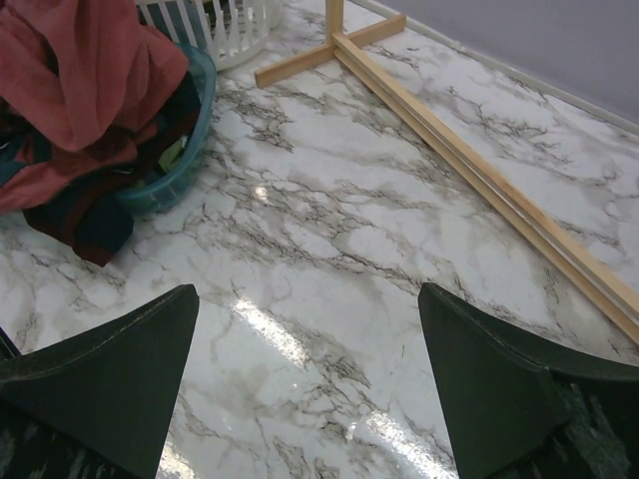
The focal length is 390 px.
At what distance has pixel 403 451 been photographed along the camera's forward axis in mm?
350

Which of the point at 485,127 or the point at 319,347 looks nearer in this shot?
the point at 319,347

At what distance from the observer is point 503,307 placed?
41.3 centimetres

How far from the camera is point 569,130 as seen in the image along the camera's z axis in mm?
537

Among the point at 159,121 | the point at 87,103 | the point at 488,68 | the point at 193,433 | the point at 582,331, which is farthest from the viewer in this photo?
the point at 488,68

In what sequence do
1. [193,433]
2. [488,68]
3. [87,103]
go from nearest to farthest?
[87,103], [193,433], [488,68]

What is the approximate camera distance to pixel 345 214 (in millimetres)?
474

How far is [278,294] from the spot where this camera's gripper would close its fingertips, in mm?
282

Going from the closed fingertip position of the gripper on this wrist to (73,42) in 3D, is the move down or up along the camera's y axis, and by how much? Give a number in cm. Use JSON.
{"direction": "up", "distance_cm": 18.3}

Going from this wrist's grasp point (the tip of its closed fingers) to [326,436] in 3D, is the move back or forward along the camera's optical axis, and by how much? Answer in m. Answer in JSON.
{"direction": "forward", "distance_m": 0.207}

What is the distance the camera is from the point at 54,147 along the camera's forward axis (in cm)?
38.4

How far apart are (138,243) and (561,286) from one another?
0.481 meters

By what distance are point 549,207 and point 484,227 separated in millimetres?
90

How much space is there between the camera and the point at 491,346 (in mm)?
86

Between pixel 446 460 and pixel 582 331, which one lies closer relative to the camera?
pixel 446 460

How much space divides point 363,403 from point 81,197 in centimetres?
34.2

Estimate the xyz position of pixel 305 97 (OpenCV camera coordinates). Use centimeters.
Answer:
(-2.5, -21.3, 57.6)

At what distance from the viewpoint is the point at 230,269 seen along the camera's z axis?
44.1 cm

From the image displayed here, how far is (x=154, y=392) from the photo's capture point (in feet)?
0.367

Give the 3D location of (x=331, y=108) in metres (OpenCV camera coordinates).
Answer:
(0.014, -0.192, 0.563)

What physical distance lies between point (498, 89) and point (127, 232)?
545 mm

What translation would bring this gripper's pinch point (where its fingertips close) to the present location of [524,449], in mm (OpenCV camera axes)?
(44, 19, -76)

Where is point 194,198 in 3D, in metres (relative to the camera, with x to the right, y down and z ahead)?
(-0.160, -0.055, 0.490)

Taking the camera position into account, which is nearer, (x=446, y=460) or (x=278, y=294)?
(x=446, y=460)

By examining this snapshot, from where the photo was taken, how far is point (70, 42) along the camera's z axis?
31.4 cm

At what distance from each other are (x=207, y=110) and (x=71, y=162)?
0.151m

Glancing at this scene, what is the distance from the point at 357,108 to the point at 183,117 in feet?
0.788
